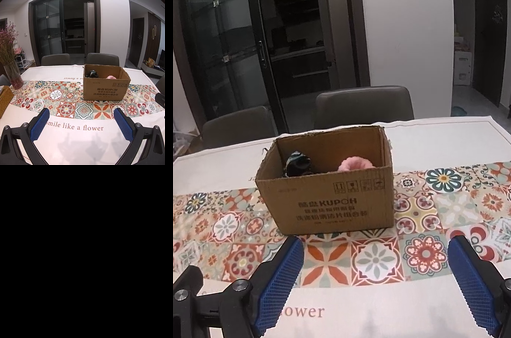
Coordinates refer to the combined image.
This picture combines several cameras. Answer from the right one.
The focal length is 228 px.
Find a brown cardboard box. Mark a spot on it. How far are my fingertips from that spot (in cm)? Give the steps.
Where the fingertips would meet: pixel (377, 239), depth ≈ 12.9 cm
Brown cardboard box: pixel (331, 200), depth ≈ 38.2 cm
Ahead = object depth − fingertip depth = 38.2 − 12.9 = 25.3 cm
Right of the fingertips ≈ -7.5 cm
Down from the fingertips ≈ 0.2 cm
Total distance = √(ahead² + right² + down²) = √(25.3² + (-7.5)² + 0.2²) = 26.4 cm
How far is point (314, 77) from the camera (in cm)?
329.3
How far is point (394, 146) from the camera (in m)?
0.69
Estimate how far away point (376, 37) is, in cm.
129.1
